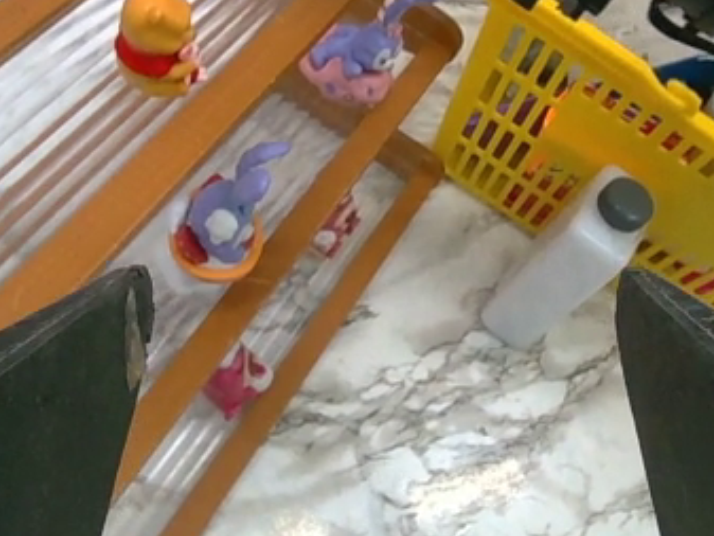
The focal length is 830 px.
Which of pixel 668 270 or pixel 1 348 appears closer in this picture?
pixel 1 348

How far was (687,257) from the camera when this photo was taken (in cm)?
61.9

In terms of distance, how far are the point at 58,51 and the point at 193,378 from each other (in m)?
0.17

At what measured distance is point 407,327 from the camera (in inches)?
25.52

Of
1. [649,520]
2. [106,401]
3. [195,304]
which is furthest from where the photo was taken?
[649,520]

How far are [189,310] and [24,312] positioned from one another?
0.19m

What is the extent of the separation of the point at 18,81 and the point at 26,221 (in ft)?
0.19

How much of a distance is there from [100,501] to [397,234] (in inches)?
20.95

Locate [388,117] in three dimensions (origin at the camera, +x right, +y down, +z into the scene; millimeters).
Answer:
(20, -97, 527)

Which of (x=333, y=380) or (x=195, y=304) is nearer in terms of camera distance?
(x=195, y=304)

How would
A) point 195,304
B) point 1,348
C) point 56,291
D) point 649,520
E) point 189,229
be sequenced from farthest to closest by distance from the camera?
point 649,520 → point 195,304 → point 189,229 → point 56,291 → point 1,348

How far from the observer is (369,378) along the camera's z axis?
623mm

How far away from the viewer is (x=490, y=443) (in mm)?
626

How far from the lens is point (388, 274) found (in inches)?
26.13

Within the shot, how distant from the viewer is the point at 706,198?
555 mm

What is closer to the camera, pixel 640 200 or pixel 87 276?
pixel 87 276

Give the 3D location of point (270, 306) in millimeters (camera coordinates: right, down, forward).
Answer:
(-63, 27, 623)

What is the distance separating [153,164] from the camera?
0.32m

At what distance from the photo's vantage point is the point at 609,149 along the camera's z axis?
572mm

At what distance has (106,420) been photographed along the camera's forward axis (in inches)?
5.30

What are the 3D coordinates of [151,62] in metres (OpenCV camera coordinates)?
(-0.079, -0.079, 0.317)

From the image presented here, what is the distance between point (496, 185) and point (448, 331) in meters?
0.13

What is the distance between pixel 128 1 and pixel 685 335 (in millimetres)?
252
